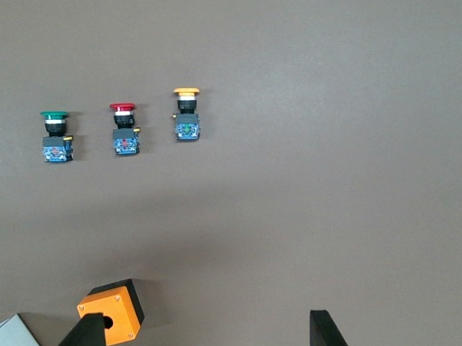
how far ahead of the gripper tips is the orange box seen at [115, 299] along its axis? Approx. 356 mm.
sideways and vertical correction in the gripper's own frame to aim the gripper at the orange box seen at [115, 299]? It's 162 mm left and 149 mm down in the gripper's frame.
